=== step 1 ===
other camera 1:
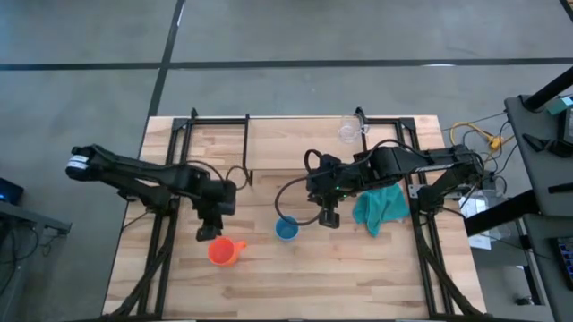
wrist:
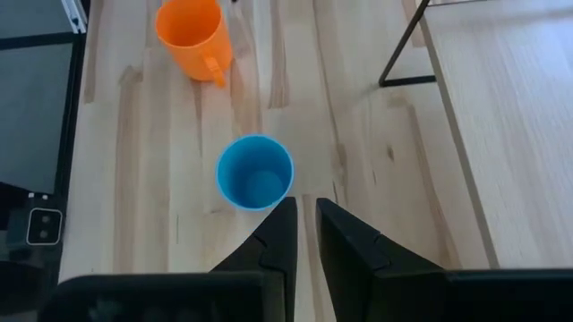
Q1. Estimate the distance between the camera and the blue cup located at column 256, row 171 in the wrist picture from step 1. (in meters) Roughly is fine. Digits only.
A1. 0.40

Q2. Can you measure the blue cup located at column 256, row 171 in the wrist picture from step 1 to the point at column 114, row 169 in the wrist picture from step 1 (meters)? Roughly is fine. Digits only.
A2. 0.20

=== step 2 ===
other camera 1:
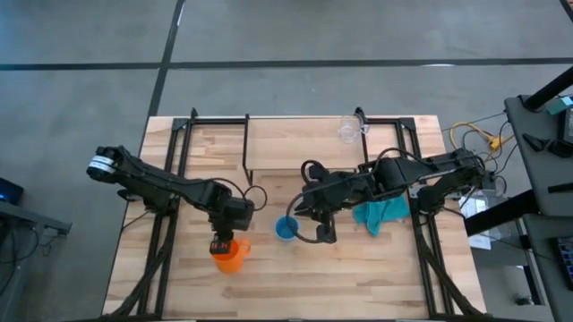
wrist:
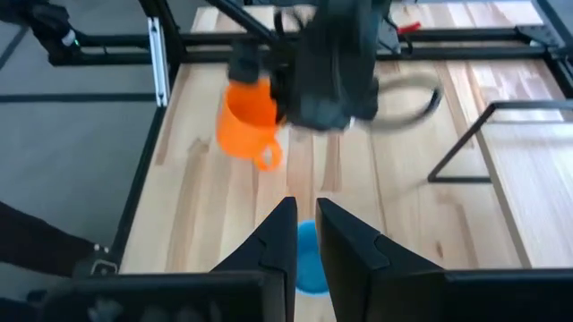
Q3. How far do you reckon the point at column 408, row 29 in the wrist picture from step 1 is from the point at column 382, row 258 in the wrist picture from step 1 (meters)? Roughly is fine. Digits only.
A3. 0.33

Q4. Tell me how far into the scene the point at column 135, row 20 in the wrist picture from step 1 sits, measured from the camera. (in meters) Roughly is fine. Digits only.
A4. 0.48

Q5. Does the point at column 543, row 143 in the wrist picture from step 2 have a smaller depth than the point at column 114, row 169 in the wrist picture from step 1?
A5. Yep.

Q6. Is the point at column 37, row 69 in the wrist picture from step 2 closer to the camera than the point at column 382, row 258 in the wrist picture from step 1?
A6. Nope.

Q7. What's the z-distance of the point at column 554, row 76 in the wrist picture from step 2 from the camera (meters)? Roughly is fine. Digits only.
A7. 0.54

